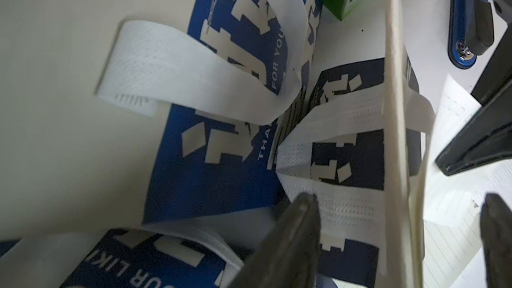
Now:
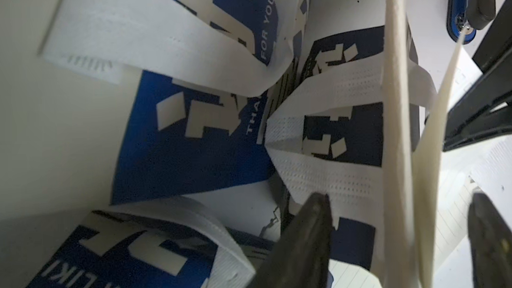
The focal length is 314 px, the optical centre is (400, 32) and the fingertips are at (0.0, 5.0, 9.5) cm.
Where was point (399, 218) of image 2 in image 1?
[396, 232]
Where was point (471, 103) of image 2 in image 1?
[472, 134]
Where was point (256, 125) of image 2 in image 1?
[266, 151]
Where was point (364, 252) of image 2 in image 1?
[368, 271]
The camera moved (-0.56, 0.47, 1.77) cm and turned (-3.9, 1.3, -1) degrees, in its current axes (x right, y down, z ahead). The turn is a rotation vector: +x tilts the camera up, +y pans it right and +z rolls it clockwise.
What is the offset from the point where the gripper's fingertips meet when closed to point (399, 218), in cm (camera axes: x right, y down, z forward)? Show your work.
In image 1: (396, 232)
Lens distortion: small
With the camera's turn undone = (396, 232) rotated by (3.9, -1.3, 1) degrees = (386, 203)
Parallax in y = 203 - 218 = -15 px
Pixels from centre = 203 - 32 = 171 px
Depth = (focal length * move down - pixels from centre * move ahead) / parallax = (314 * 0.47 - 171 * 1.77) / (-15) = (147.58 - 302.67) / (-15) = -155.09 / (-15) = 10.3 cm
Right of the camera: about 0.0 cm
Down from the camera: about 5.7 cm
From the fingertips = (right, down, depth) - fingertips = (0.0, 5.7, 10.3) - (0.0, 5.0, 9.5) = (0.0, 0.7, 0.8) cm
Between the fingers? yes
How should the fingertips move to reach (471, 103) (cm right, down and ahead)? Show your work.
In image 1: (472, 134)
Lens distortion: small
With the camera's turn undone = (472, 134) rotated by (3.9, -1.3, 1) degrees = (462, 112)
Parallax in x = 462 - 471 = -9 px, too small to triangulate
Estimated depth: about 14.8 cm
Right of the camera: about 3.3 cm
Down from the camera: about 3.2 cm
From the fingertips = (right, down, depth) - fingertips = (3.3, 3.2, 14.8) - (0.0, 5.0, 9.5) = (3.3, -1.8, 5.3) cm
Between the fingers? no
